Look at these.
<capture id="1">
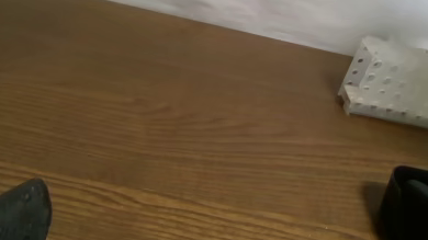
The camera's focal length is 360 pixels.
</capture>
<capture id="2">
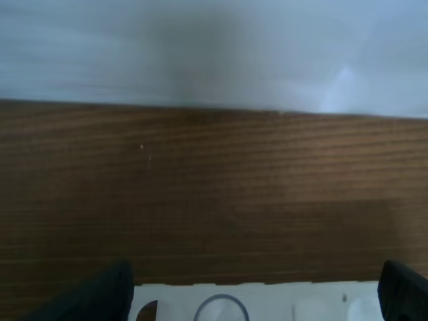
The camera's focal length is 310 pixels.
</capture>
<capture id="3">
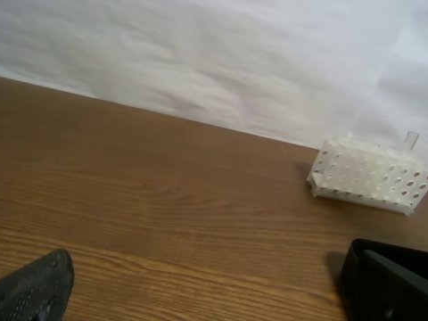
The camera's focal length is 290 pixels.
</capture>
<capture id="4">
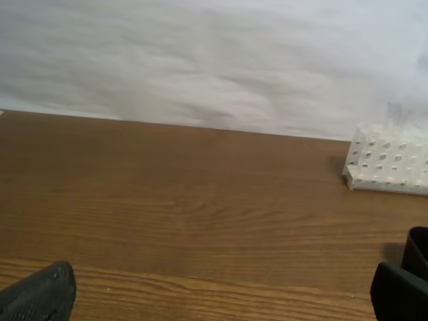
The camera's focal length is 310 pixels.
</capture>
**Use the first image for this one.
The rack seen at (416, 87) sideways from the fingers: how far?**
Just about 23.5cm right.

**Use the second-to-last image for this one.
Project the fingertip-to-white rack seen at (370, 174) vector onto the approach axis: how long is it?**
That'd be 35.2cm.

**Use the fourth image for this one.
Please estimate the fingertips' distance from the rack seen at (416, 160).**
The rack seen at (416, 160) is 44.7cm away.

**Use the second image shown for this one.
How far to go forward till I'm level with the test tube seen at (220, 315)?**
6.5cm ahead.

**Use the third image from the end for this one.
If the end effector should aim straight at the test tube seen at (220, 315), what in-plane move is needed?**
2.6cm left and 10.4cm down to line up with the test tube seen at (220, 315).

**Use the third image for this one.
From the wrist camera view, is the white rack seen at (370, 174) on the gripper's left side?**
No

